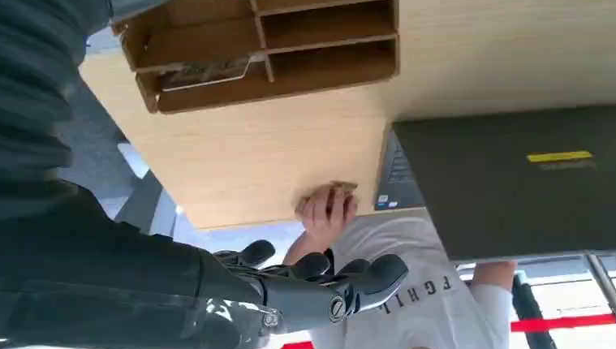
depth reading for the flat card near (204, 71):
0.24 m.
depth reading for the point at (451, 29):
0.38 m.
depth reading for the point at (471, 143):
0.44 m.
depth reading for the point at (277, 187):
0.63 m.
